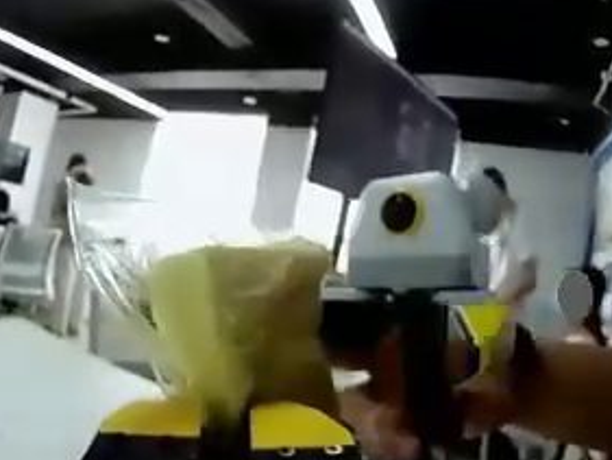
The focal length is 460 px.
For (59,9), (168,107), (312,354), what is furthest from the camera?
(168,107)

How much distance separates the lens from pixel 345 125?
0.89 metres

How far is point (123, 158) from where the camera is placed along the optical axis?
17.219ft

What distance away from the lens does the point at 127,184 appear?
16.982ft

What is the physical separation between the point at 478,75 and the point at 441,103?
246.0 centimetres

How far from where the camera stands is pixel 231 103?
16.265ft

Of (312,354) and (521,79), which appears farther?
(521,79)

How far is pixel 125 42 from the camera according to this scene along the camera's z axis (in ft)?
12.44

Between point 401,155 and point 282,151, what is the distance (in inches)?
149.91

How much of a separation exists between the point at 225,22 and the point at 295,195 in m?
1.94

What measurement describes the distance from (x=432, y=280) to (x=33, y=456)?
60.2cm

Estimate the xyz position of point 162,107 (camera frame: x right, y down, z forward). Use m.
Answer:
(-1.691, -1.436, 5.145)

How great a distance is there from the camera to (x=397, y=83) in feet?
3.32

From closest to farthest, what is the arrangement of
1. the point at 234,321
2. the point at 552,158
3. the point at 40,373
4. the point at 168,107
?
the point at 234,321
the point at 40,373
the point at 552,158
the point at 168,107

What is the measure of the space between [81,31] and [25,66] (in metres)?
1.49

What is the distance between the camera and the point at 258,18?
326.6 centimetres

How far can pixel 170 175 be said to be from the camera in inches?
199.31

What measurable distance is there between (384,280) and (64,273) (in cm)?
334.6

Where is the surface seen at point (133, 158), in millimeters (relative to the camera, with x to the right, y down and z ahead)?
(-2052, -842, 5209)

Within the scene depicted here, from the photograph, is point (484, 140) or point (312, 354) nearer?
point (312, 354)

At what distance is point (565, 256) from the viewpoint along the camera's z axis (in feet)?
11.76

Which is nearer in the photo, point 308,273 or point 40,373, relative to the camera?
point 308,273

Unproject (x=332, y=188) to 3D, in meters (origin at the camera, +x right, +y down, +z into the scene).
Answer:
(0.051, -0.079, 0.891)
